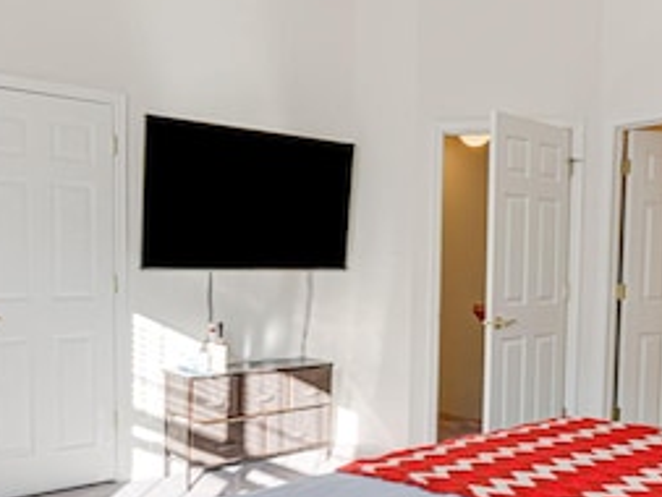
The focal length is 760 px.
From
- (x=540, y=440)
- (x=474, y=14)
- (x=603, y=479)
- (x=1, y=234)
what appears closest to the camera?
(x=603, y=479)

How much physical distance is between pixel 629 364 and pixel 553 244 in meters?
0.78

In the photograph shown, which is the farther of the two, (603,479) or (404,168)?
(404,168)

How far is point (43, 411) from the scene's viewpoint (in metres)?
3.75

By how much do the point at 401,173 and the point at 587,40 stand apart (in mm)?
1225

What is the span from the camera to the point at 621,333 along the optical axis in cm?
419

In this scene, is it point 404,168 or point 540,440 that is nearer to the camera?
point 540,440

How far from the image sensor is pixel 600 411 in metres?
4.19

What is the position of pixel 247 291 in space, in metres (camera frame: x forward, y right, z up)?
(4.51, -0.51, -0.27)

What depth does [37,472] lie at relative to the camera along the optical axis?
12.2 feet

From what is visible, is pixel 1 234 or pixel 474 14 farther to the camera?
pixel 474 14

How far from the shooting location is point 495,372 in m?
3.92

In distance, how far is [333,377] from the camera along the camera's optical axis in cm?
464

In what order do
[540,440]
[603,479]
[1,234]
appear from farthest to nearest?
[1,234]
[540,440]
[603,479]

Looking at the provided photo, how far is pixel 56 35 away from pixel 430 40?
6.58ft

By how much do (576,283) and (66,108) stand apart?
2889 millimetres

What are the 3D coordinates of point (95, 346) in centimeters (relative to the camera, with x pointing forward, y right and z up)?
(393, -125, -53)

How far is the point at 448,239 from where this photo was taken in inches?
236

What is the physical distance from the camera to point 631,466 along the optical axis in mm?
1981

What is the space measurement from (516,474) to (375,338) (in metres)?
2.64

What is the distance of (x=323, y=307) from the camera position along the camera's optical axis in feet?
15.6

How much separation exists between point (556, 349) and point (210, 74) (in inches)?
97.0

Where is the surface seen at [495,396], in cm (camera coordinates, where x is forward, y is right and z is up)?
(394, 85, -78)
